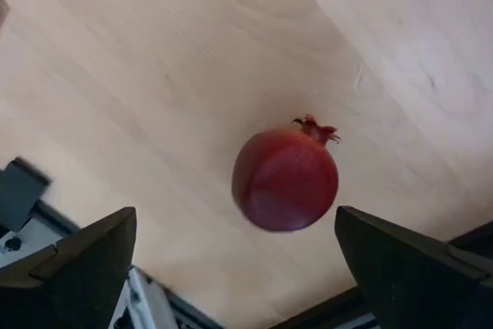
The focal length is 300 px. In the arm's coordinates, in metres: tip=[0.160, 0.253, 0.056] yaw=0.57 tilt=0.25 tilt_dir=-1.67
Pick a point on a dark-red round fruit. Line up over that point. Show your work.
Dark-red round fruit: at (285, 180)
Going straight down, the gripper lands at: (239, 183)
Offset right in the picture ≈ 0.018 m
Offset up in the picture ≈ 0.005 m
Picture right, in the arm's axes = (cos(yaw), sin(yaw)) = (cos(0.57), sin(0.57)) = (0.842, 0.540)
Picture up, in the arm's axes = (-sin(yaw), cos(yaw)) = (-0.540, 0.842)
Move = offset right * picture right + offset up * picture up = 0.018 * (0.842, 0.540) + 0.005 * (-0.540, 0.842) = (0.012, 0.014) m
Goal = tip + move = (0.160, 0.253) + (0.012, 0.014) = (0.172, 0.267) m
Length of the move = sqrt(0.012^2 + 0.014^2) = 0.018 m
Lined up before moving (within 0.02 m)? 0.018 < 0.02, so yes
